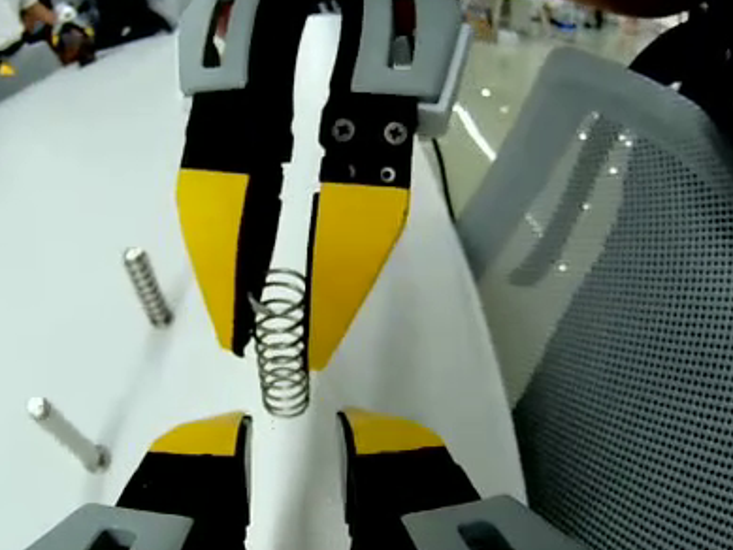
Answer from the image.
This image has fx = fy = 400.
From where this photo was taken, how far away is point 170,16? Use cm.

Estimated at 167 cm.

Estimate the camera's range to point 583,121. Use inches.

9 in.

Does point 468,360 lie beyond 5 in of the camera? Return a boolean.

true

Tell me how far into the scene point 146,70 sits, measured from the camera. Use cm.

Roughly 76 cm.

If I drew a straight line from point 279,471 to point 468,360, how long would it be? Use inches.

Estimated: 5 in.

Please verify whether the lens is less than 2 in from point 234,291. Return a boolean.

false

